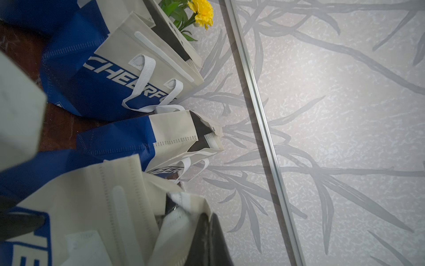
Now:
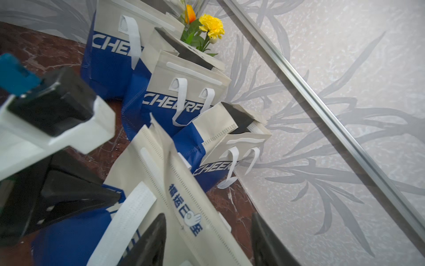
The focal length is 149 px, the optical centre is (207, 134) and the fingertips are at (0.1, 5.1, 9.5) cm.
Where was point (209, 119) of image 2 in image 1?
[170, 122]
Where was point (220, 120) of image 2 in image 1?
[182, 128]
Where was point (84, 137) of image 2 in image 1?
out of view
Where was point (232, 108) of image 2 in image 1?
[199, 120]
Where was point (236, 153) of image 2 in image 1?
[188, 164]
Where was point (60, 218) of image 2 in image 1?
out of view
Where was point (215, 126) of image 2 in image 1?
[175, 131]
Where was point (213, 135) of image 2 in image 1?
[169, 140]
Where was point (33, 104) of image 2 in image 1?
out of view
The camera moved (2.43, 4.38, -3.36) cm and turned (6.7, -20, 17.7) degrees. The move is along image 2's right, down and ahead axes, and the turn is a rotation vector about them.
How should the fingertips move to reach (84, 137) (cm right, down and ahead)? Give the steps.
Same point in image 1: out of view, so can't triangulate
Depth by eye ≈ 10.4 cm
Right of the camera = (x - centre x) * depth / focal length = (84 - 207) * 10.4 / 149 = -8.6 cm
Down from the camera = (y - centre y) * depth / focal length = (137 - 134) * 10.4 / 149 = 0.2 cm
Offset = (right, down, depth) - fingertips = (-8.6, 0.2, 10.4) - (0.1, 5.1, 9.5) = (-8.7, -4.9, 0.9) cm
Between the fingers? no
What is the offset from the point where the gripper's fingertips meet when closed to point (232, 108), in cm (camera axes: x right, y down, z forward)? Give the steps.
Same point in image 1: (199, 120)
Lens distortion: small
With the camera's turn undone = (199, 120) rotated by (-6.7, 20, -17.7) degrees = (250, 132)
Disparity in y = 132 - 108 = 24 px
Pixels from centre = 132 - 134 = -2 px
Depth = (focal length * move down - pixels from centre * move ahead) / disparity = (149 * 4.38 - (-2) * (-3.36)) / 24 = (652.62 - 6.72) / 24 = 645.9 / 24 = 26.9 cm
Right of the camera ≈ 4.4 cm
Down from the camera ≈ -4.4 cm
Offset = (right, down, depth) - fingertips = (4.4, -4.4, 26.9) - (0.1, 5.1, 9.5) = (4.3, -9.5, 17.4) cm
Between the fingers? no
